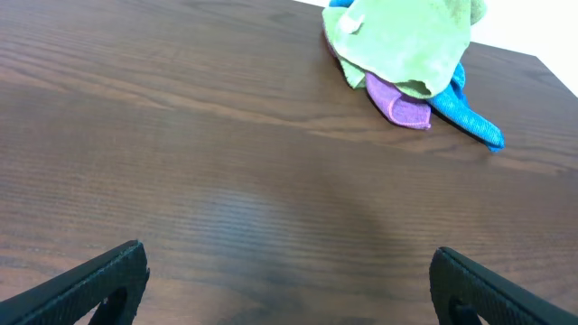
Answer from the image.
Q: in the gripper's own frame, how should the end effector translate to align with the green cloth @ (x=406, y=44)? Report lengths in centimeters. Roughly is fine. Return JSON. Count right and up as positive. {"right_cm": 15, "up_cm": 5}
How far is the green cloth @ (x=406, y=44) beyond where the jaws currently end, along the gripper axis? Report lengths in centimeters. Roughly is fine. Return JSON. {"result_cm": 31}
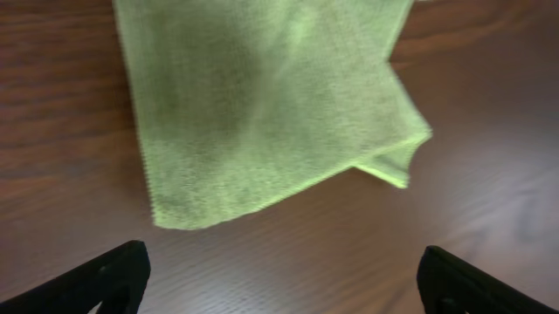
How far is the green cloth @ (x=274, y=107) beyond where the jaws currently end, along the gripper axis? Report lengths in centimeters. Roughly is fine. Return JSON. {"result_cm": 13}
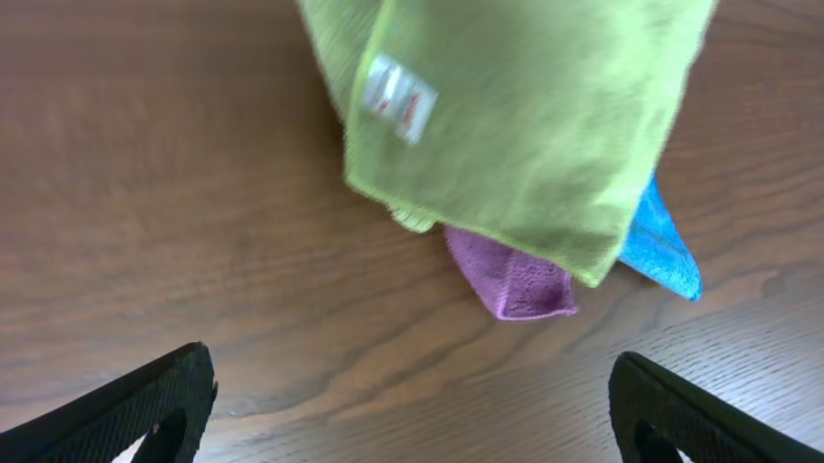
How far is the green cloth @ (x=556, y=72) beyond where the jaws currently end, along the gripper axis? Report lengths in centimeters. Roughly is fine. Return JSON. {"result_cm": 11}
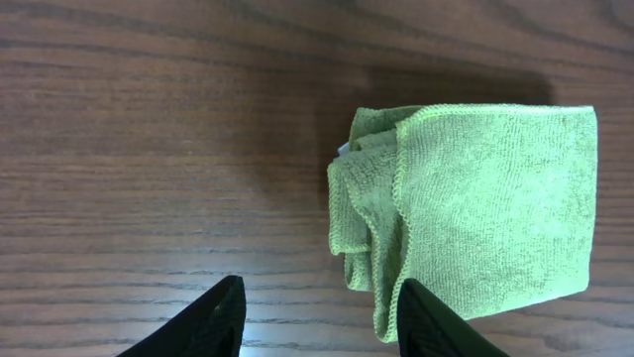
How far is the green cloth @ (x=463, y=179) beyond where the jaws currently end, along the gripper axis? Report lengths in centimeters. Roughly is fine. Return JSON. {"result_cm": 8}
